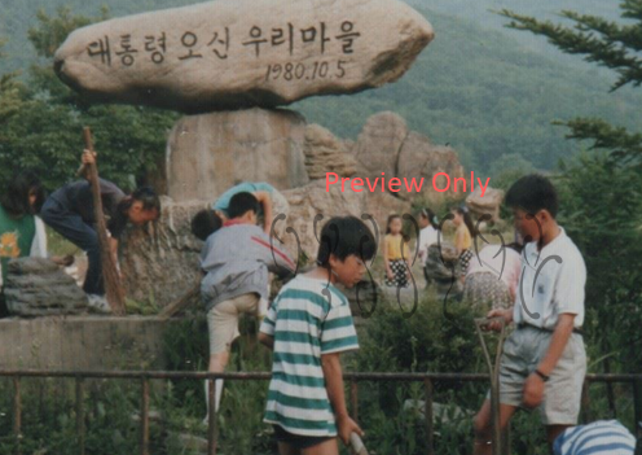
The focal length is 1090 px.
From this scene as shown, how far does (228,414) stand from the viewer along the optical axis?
5.15 metres

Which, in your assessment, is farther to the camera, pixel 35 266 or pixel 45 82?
pixel 45 82

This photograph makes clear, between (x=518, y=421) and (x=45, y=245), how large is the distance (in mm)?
2914

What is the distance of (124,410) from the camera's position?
5.02 meters

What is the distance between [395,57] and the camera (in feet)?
21.8

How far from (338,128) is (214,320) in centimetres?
256

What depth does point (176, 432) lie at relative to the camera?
512cm

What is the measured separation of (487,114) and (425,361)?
1.34 meters

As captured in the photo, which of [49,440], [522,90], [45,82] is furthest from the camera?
[45,82]

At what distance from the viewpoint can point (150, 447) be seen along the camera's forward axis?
4969 mm

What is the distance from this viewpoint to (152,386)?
5.52m

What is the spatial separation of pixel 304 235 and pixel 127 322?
3.72ft

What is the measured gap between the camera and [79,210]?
6695 millimetres

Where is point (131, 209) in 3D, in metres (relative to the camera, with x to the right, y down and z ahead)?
(-1.20, -0.11, 7.00)

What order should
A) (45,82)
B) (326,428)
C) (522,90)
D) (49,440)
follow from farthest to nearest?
(45,82) → (522,90) → (49,440) → (326,428)

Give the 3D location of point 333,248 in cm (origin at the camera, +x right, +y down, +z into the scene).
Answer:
(4, 7, 354)

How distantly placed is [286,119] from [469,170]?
7.55ft

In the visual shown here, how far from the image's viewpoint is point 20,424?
491 centimetres

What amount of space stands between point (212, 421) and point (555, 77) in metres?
2.69

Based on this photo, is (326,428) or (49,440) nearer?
(326,428)

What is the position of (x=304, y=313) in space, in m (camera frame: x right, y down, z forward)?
(-0.05, 0.28, 3.57)

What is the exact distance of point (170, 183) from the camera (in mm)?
7464

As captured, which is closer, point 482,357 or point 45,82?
point 482,357
